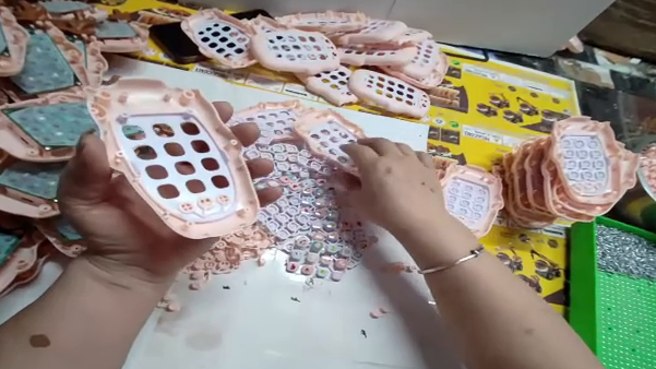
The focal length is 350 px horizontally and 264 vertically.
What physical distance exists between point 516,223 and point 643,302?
0.183 meters

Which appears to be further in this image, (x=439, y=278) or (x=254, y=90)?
(x=254, y=90)

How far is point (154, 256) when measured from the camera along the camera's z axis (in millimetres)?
216

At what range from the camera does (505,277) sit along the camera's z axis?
0.250m

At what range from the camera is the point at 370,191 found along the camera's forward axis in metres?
0.302

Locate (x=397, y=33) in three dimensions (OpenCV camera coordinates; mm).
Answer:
(84, -236, 488)

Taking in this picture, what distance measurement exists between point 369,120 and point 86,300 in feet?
1.284

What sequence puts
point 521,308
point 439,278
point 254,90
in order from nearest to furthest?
1. point 521,308
2. point 439,278
3. point 254,90

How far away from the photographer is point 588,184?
0.360 m

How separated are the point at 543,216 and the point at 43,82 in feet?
1.667

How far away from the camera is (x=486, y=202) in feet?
1.287

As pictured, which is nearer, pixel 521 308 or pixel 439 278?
pixel 521 308

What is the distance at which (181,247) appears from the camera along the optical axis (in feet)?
0.735

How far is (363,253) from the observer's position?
0.341 metres

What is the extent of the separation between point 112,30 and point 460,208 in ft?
1.445

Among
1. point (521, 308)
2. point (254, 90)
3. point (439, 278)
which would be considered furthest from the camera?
point (254, 90)

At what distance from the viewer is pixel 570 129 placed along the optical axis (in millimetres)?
379

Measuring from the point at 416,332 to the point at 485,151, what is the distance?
1.074 feet

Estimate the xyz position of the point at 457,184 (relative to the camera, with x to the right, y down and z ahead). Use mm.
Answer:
(144, 3, 403)

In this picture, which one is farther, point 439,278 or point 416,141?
point 416,141

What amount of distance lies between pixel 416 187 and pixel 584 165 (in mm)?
194

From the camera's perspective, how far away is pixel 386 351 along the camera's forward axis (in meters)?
0.290

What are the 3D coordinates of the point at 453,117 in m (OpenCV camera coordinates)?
(0.169, -0.114, 0.513)
